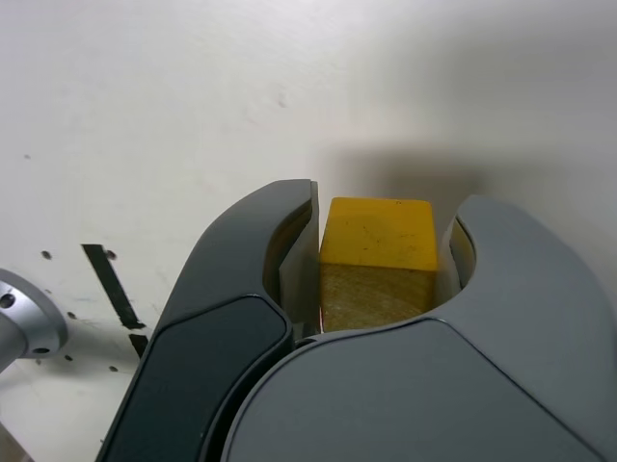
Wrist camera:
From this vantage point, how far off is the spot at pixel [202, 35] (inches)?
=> 7.5 in.
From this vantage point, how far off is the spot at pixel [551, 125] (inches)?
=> 7.0 in.
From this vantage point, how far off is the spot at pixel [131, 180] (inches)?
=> 9.8 in.
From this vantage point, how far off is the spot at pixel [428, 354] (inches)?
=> 2.4 in.
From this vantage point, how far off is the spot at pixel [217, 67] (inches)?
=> 7.8 in.
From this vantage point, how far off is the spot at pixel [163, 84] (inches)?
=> 8.3 in.
